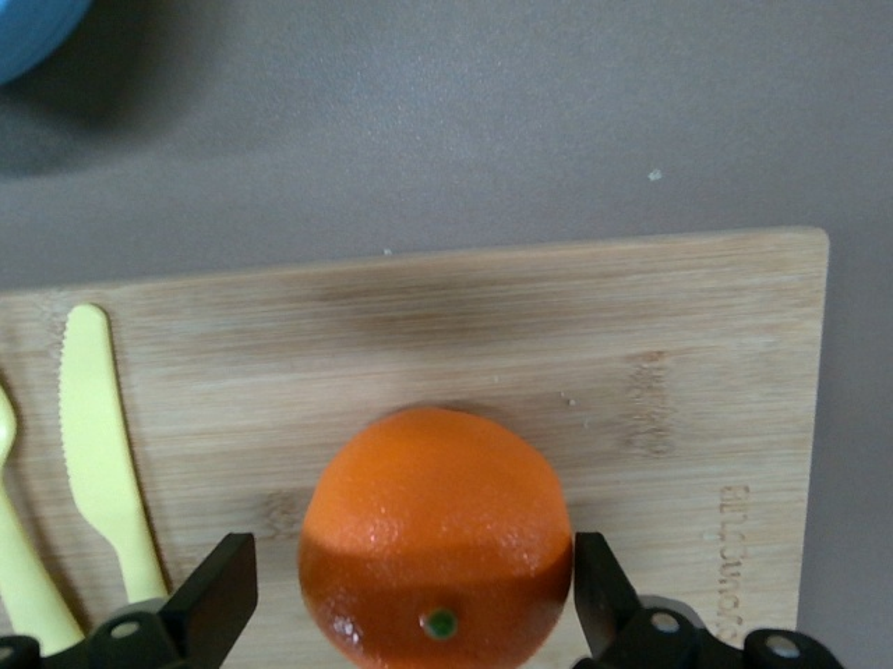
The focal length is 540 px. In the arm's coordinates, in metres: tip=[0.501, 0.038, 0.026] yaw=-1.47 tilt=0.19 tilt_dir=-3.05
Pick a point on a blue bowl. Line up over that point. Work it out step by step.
Blue bowl: pixel (29, 31)
Spot straight below the gripper: (417, 544)
Error right in the image ≈ -0.082 m
Error up in the image ≈ 0.140 m
Image right, in the arm's axes = (cos(yaw), sin(yaw)) = (cos(-1.47), sin(-1.47)) = (0.101, -0.995)
Image up, in the arm's axes = (-sin(yaw), cos(yaw)) = (0.995, 0.101)
Move = error right × image right + error up × image up = -0.082 × (0.101, -0.995) + 0.140 × (0.995, 0.101) = (0.131, 0.096) m
New position = tip + move = (0.501, 0.038) + (0.131, 0.096) = (0.632, 0.134) m
Length of the move = √(0.131² + 0.096²) = 0.162 m
Lined up before moving (within 0.02 m)? 0.162 ≥ 0.02, so no
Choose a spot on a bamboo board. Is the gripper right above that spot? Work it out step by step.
Bamboo board: pixel (671, 363)
Spot straight below the gripper: (417, 544)
Error right in the image ≈ 0.081 m
Error up in the image ≈ 0.049 m
Image right, in the arm's axes = (cos(yaw), sin(yaw)) = (cos(-1.47), sin(-1.47)) = (0.101, -0.995)
Image up, in the arm's axes = (-sin(yaw), cos(yaw)) = (0.995, 0.101)
Move = error right × image right + error up × image up = 0.081 × (0.101, -0.995) + 0.049 × (0.995, 0.101) = (0.057, -0.076) m
New position = tip + move = (0.501, 0.038) + (0.057, -0.076) = (0.558, -0.038) m
Length of the move = √(0.057² + (-0.076)²) = 0.095 m
Lined up (within 0.02 m)? 0.095 ≥ 0.02, so no
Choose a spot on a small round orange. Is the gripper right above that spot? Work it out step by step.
Small round orange: pixel (436, 537)
Spot straight below the gripper: (417, 544)
Error right in the image ≈ 0.008 m
Error up in the image ≈ 0.025 m
Image right, in the arm's axes = (cos(yaw), sin(yaw)) = (cos(-1.47), sin(-1.47)) = (0.101, -0.995)
Image up, in the arm's axes = (-sin(yaw), cos(yaw)) = (0.995, 0.101)
Move = error right × image right + error up × image up = 0.008 × (0.101, -0.995) + 0.025 × (0.995, 0.101) = (0.026, -0.005) m
New position = tip + move = (0.501, 0.038) + (0.026, -0.005) = (0.527, 0.033) m
Length of the move = √(0.026² + (-0.005)²) = 0.026 m
Lined up (within 0.02 m)? 0.026 ≥ 0.02, so no
